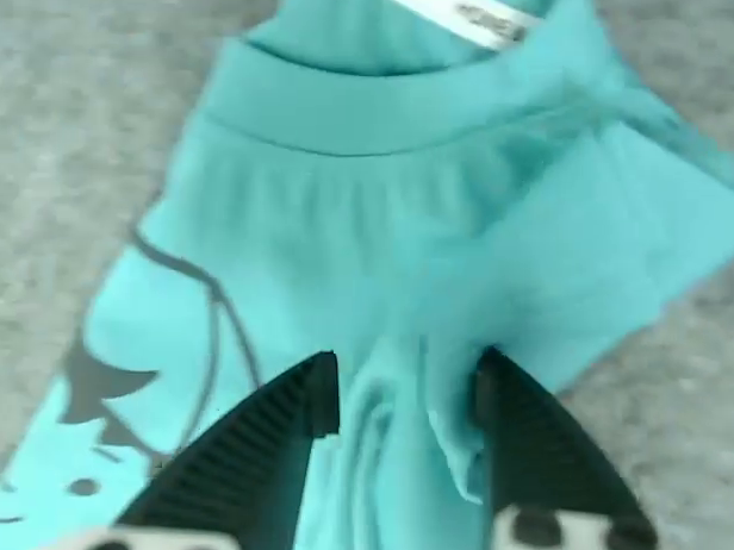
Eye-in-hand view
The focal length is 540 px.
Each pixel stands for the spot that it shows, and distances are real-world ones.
How far is the spot at pixel (144, 342) away from the spot at pixel (374, 438)? A rough figure will do. 0.08 meters
Find the depth of the spot at pixel (57, 120). A rough figure will do. 0.16 meters
Need depth of the spot at pixel (144, 342) from the camera. A rough figure will do. 0.17 meters
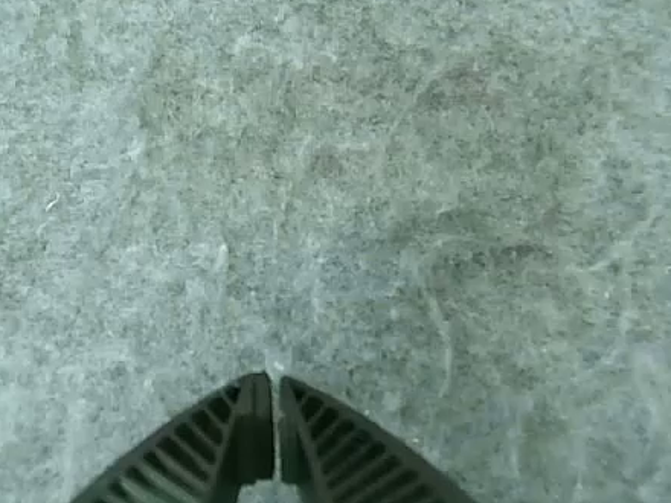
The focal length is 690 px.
How far is the spot at pixel (279, 145) away from the spot at pixel (118, 352)? A rough figure will do. 0.06 meters
Find the depth of the spot at pixel (423, 316). A rough figure will do. 0.16 meters
Need depth of the spot at pixel (118, 352) from the camera. A rough figure will do. 0.15 meters
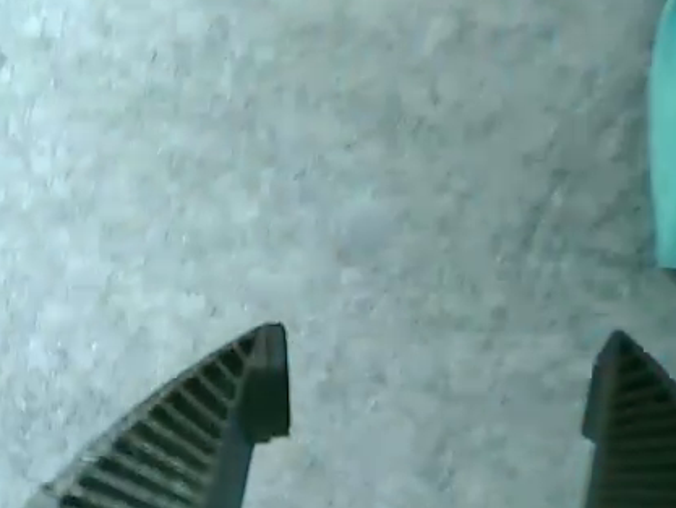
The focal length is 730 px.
How far is the spot at pixel (600, 51) away from the spot at pixel (42, 314)? A rough figure will do. 0.25 meters
Find the depth of the spot at pixel (654, 255). A rough figure will do. 0.27 meters
Need depth of the spot at pixel (42, 314) from the camera. A rough figure will do. 0.32 meters
